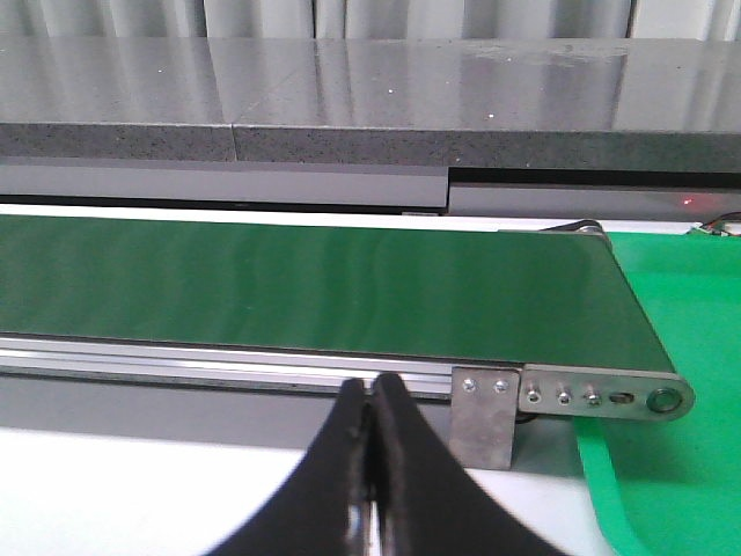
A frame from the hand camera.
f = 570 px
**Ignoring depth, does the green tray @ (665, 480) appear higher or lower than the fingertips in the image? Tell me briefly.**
In the image, the green tray @ (665, 480) appears lower than the fingertips.

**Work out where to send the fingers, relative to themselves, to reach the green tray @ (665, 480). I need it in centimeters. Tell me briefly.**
About 15.5 cm right, 14.4 cm down and 15.0 cm forward.

